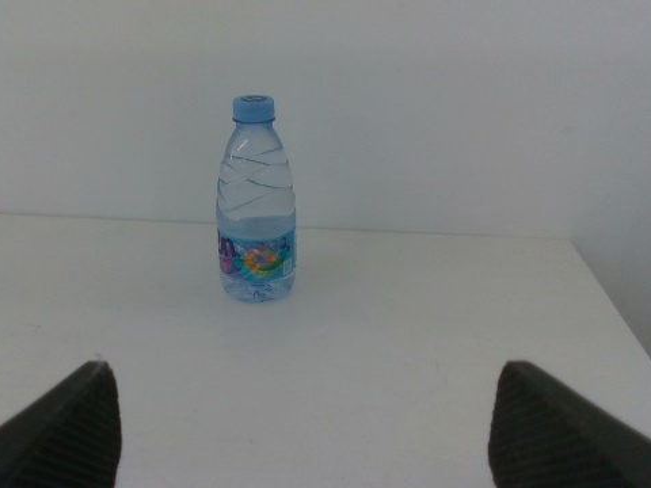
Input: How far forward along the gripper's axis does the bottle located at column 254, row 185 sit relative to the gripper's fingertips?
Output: 34.8 cm
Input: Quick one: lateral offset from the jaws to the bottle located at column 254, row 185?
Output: 2.3 cm to the left
